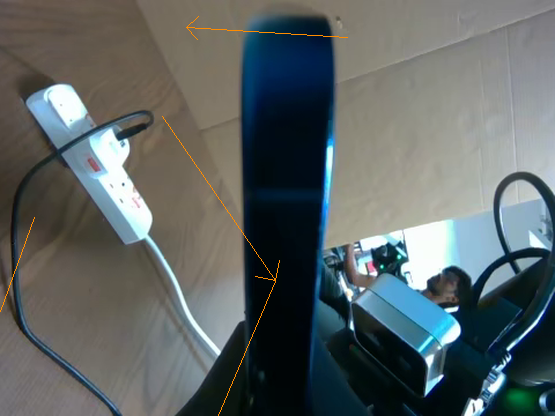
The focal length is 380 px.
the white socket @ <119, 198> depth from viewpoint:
47.0 cm.
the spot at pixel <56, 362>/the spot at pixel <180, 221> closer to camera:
The spot at pixel <56, 362>.
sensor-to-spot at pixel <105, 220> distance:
47.5 cm.
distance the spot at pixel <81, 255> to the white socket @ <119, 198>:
8.6 cm.
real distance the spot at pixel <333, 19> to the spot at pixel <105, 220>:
57.1 cm.
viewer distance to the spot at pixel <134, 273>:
50.1 cm.
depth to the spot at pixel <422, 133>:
83.9 cm.
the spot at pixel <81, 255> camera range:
41.9 cm.
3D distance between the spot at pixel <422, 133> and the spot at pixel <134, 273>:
66.6 cm.
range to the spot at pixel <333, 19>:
73.6 cm.
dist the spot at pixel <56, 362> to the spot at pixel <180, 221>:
34.7 cm.
